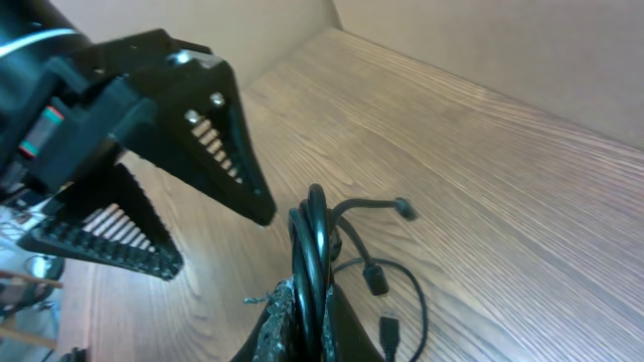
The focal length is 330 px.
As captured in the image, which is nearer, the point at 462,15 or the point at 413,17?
the point at 462,15

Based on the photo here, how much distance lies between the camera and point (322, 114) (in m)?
0.64

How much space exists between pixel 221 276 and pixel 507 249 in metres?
0.39

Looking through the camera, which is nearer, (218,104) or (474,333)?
(218,104)

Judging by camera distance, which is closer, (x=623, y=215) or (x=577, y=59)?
(x=623, y=215)

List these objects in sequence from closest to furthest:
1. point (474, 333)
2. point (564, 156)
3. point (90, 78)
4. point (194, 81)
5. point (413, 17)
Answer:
point (90, 78) < point (194, 81) < point (474, 333) < point (564, 156) < point (413, 17)

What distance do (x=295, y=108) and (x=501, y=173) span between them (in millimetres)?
420

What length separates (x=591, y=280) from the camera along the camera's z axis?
1.022 ft

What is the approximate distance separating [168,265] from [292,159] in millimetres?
406

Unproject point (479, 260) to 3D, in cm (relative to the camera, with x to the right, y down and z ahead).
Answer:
(17.8, 9.1, 36.2)

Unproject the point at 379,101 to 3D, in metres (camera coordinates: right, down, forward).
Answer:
(0.110, -0.144, 0.595)

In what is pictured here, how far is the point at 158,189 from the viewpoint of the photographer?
710 mm

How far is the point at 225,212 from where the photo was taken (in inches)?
22.65

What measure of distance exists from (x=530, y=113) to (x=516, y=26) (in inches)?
4.70

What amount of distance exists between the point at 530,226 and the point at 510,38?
0.24 metres

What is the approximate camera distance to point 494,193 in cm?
40.3

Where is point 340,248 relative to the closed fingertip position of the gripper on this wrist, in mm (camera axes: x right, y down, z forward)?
(28, 57, 338)

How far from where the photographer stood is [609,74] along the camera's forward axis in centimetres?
34.8

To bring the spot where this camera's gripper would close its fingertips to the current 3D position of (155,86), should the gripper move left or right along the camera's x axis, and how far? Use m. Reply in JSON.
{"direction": "left", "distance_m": 0.059}

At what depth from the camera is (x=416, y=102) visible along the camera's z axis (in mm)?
556

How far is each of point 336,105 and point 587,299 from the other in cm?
47.5

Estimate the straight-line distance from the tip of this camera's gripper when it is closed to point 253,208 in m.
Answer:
0.07

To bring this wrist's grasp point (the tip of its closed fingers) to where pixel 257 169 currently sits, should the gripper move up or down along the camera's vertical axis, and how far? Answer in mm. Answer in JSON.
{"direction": "up", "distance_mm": 40}

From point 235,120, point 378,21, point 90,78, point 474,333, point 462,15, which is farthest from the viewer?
point 378,21

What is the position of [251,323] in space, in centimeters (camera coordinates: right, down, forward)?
(-8.9, 18.7, 42.4)

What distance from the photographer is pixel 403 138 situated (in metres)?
0.52

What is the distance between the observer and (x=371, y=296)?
38.5 cm
